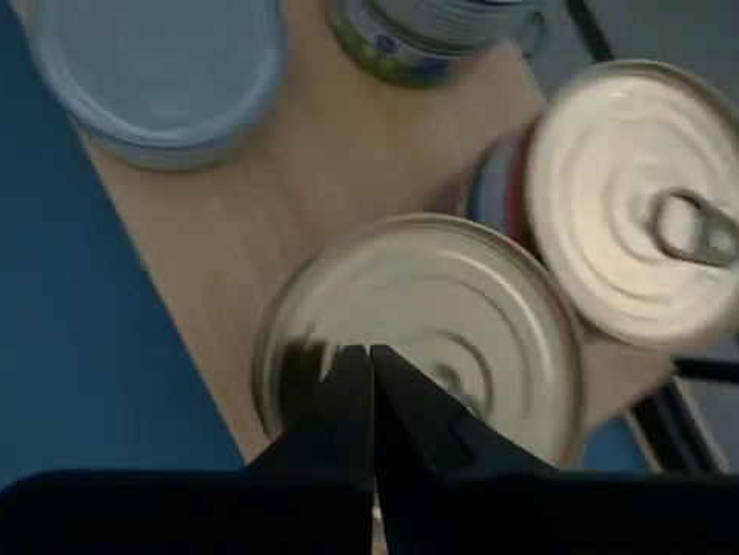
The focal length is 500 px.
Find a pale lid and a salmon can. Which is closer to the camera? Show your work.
Pale lid: pixel (642, 156), depth ≈ 14.7 cm
Salmon can: pixel (424, 285), depth ≈ 12.7 cm
Compare the depths: 12.7 < 14.7
Closer to the camera: salmon can
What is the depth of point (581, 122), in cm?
14.2
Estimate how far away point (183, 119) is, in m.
0.17
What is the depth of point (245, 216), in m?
0.20
